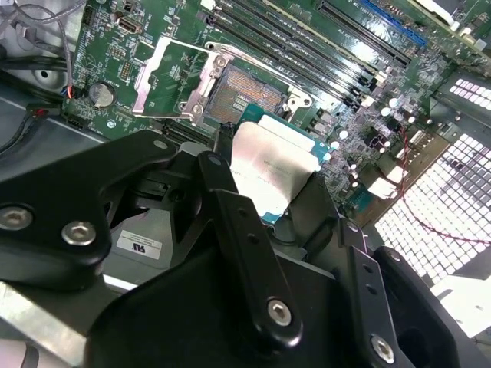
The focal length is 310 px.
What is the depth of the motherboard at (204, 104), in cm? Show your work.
True size: about 32.8 cm
Endpoints: (64, 104), (428, 104)
Size in pixels = 428 - 64 = 364 px
Distance = focal length * true size / size in pixels = 310 * 32.8 / 364 = 27.9 cm
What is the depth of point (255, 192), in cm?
16.0
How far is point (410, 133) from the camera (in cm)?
27.8
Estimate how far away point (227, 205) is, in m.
0.088
